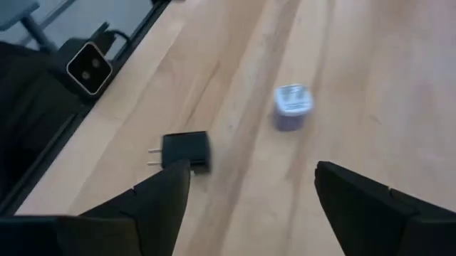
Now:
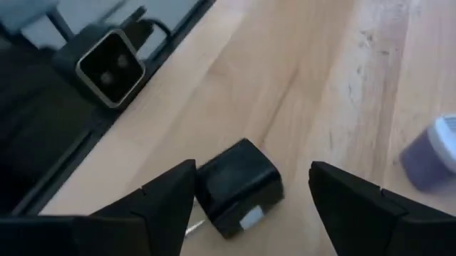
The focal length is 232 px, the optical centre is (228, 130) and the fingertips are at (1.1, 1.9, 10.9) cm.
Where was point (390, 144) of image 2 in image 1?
[268, 105]
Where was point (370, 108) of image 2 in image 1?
[260, 86]
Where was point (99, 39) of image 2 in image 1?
[80, 49]
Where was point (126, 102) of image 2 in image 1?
[100, 92]
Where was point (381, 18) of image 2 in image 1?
[276, 25]
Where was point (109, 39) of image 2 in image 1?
[86, 48]
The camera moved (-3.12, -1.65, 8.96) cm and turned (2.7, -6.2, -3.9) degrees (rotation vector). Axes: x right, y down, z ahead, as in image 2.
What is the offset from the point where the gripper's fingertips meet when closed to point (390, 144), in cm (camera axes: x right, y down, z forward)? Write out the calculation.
In image 1: (268, 105)
Lens distortion: small
Without the rotation = (268, 105) rotated by (-2.7, 6.2, 3.9) degrees = (296, 119)
Parallax in x = 296 − 390 = -94 px
Pixels from centre = 296 − 228 = 68 px
Depth = (focal length × move right − pixels from centre × move ahead) ÷ parallax = (232 × (-3.12) − 68 × 8.96) ÷ (-94) = (-723.84 − 609.28) ÷ (-94) = -1333.12 ÷ (-94) = 14.2 cm
Right of the camera ≈ 10.1 cm
Down from the camera ≈ 0.9 cm
From the fingertips = (right, down, depth) − fingertips = (10.1, 0.9, 14.2) − (1.1, 1.9, 10.9) = (9.0, -1.0, 3.3) cm
Is that point where the fingertips would close? no
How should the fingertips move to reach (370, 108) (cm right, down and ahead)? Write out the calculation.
In image 1: (260, 86)
Lens distortion: small
Without the rotation = (260, 86) rotated by (-2.7, 6.2, 3.9) degrees = (288, 100)
Parallax in x = 288 − 370 = -82 px
Pixels from centre = 288 − 228 = 60 px
Depth = (focal length × move right − pixels from centre × move ahead) ÷ parallax = (232 × (-3.12) − 60 × 8.96) ÷ (-82) = (-723.84 − 537.6) ÷ (-82) = -1261.44 ÷ (-82) = 15.4 cm
Right of the camera ≈ 9.6 cm
Down from the camera ≈ -1.5 cm
From the fingertips = (right, down, depth) − fingertips = (9.6, -1.5, 15.4) − (1.1, 1.9, 10.9) = (8.5, -3.4, 4.5) cm
Is that point where the fingertips would close? no
